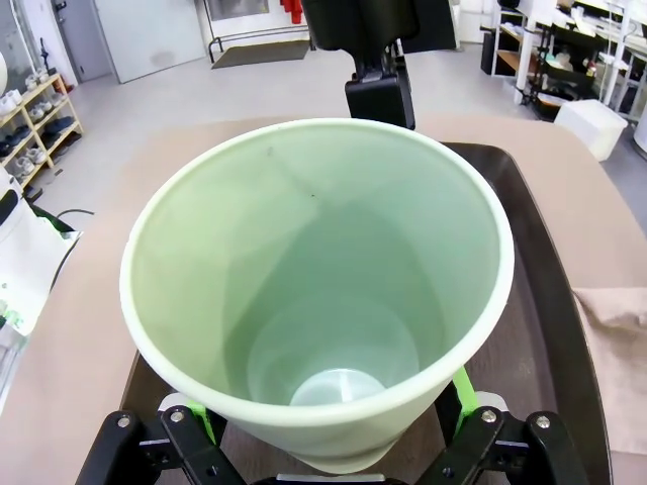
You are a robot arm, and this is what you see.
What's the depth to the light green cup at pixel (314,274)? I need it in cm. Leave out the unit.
14.9
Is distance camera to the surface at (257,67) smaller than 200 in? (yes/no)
Yes
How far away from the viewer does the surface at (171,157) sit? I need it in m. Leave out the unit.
0.412
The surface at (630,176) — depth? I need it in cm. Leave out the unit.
165.4
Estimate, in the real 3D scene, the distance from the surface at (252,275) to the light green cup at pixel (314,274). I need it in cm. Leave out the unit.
2.7
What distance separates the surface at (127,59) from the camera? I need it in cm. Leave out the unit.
304.8
